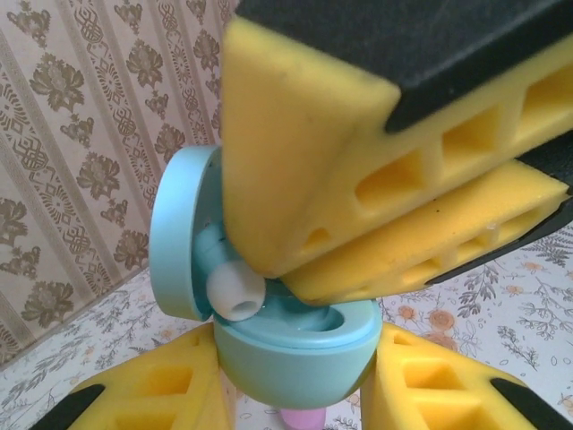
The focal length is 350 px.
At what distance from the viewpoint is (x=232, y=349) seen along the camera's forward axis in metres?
0.07

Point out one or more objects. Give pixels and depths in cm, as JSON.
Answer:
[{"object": "teal charging case", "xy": [300, 354], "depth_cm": 6.4}]

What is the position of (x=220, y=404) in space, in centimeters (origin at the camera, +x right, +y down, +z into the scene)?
(-1.5, 4.1, 7.5)

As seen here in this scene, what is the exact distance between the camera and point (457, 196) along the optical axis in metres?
0.07

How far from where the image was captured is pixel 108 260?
56.2 cm

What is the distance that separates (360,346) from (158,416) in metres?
0.04

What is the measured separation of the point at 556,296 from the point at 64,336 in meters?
0.62

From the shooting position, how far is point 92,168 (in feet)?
1.70

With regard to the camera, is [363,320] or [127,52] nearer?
[363,320]

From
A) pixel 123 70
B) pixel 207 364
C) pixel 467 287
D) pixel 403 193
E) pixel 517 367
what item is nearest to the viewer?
pixel 403 193

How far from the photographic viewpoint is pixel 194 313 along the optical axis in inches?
2.80

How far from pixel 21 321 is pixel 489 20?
60.6 centimetres

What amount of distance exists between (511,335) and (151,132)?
0.59 metres

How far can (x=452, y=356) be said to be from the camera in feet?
0.24

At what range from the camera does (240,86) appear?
5.2 centimetres

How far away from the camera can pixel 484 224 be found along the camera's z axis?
7.1 centimetres

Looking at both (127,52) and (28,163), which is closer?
(28,163)

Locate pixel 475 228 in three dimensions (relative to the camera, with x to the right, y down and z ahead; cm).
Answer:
(3.8, 0.3, 7.1)
